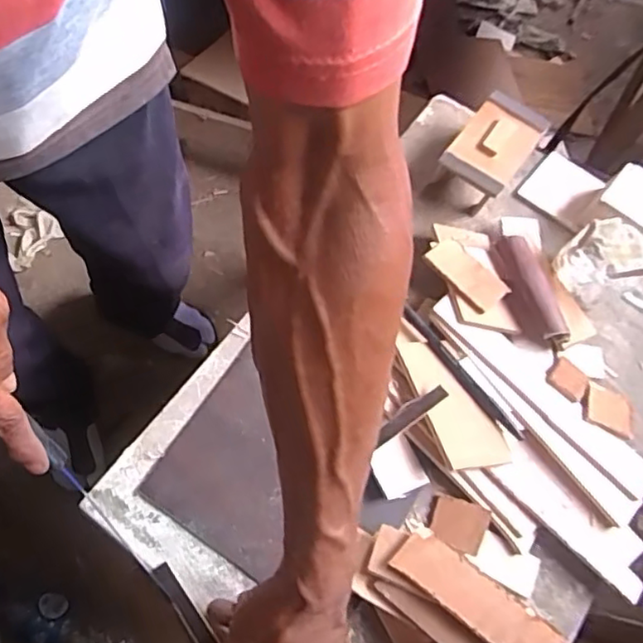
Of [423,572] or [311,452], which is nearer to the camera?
[311,452]

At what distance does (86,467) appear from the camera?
96.7 centimetres

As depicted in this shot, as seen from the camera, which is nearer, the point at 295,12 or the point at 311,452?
the point at 295,12

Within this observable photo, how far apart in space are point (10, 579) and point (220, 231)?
0.74 metres

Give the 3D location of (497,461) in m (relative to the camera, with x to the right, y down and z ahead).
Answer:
(0.130, 0.110, 0.523)

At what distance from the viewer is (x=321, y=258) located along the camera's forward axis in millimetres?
272

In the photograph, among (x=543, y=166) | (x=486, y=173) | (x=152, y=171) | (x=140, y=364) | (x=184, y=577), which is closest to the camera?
(x=184, y=577)

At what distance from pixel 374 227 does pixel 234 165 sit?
103.8 cm

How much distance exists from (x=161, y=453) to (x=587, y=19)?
171.8 centimetres

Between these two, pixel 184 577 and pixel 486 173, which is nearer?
pixel 184 577

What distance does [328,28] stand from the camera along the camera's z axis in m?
0.20

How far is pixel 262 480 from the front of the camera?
48.6 centimetres

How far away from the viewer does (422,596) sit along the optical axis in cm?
44.6

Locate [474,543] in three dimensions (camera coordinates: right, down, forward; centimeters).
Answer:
(11.1, 17.2, 50.9)

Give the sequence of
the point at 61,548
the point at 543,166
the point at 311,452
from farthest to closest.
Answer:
the point at 61,548
the point at 543,166
the point at 311,452

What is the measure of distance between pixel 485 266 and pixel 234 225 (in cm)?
73.3

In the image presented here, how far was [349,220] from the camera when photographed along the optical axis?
0.26 meters

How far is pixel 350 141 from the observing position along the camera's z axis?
0.792ft

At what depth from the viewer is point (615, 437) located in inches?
22.70

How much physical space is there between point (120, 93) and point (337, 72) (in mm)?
306

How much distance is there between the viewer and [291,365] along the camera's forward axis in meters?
0.29

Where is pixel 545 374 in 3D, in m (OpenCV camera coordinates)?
(0.183, 0.046, 0.586)

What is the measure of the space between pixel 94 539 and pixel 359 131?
0.92 m
